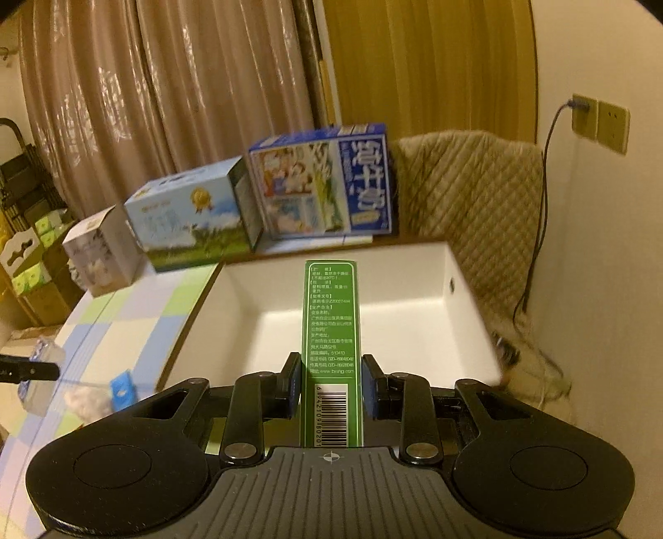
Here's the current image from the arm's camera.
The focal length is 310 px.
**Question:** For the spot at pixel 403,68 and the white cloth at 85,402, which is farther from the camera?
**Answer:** The spot at pixel 403,68.

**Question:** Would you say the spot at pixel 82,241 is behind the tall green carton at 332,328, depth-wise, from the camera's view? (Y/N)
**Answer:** Y.

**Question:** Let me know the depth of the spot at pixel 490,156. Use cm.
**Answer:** Approx. 60.3 cm.

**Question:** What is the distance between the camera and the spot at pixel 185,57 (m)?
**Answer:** Approx. 1.061 m.

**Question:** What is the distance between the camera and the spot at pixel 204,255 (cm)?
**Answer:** Approx. 66.4 cm.

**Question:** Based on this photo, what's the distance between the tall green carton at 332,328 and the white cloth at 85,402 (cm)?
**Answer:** Approx. 44.7 cm.

